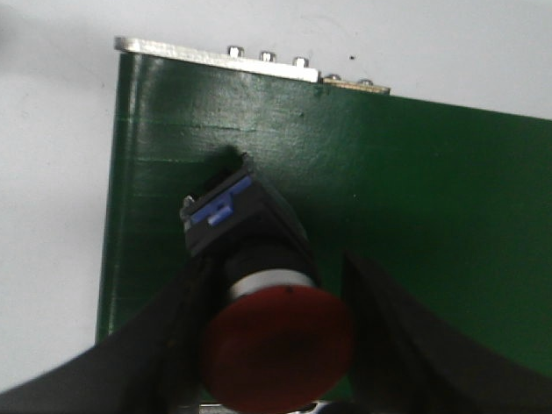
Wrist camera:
**If I'm looking through this camera, how far away is the surface at (144, 390)? Tell me briefly.**
Maybe 0.067 m.

**At what distance from the camera does the surface at (60, 216) appear? Answer in a sentence.**
The depth is 0.236 m.

**Let me know the depth of the surface at (407, 276). Tell me briefly.**
Somewhere near 0.207 m.

**The surface at (140, 217) vs the surface at (506, 94), which is nearer the lens? Answer in a sentence.**
The surface at (140, 217) is nearer the lens.

**Quick one: depth of the surface at (474, 145)? Tell me briefly.**
Roughly 0.197 m.

**Camera-to-surface at (364, 102) range? Answer in a sentence.**
I'd say 0.182 m.

